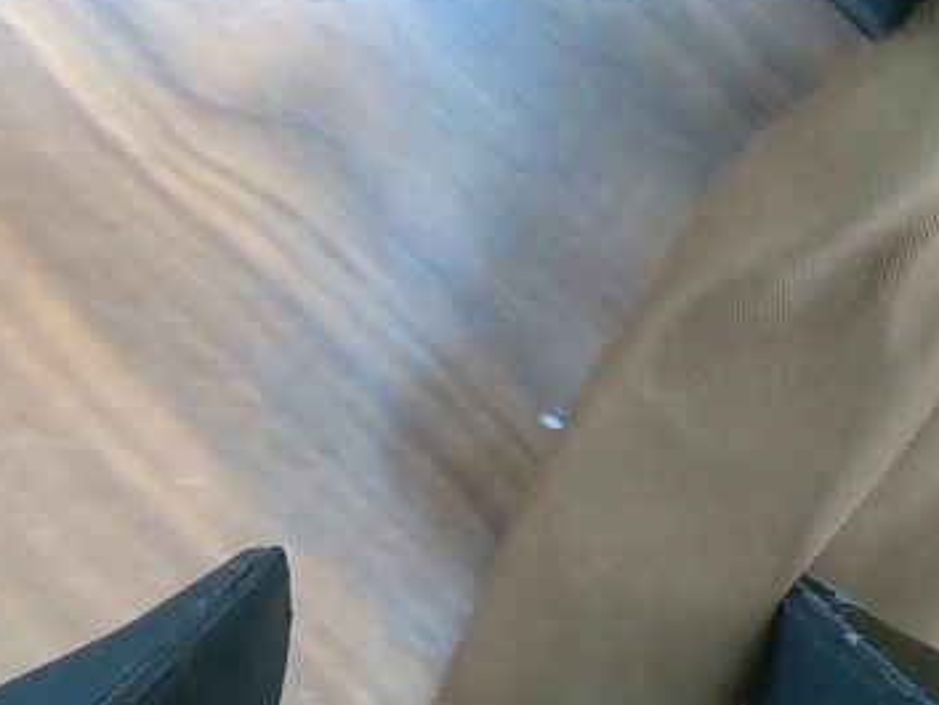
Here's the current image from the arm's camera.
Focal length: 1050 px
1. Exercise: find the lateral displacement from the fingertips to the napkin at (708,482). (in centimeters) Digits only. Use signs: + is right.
2.5
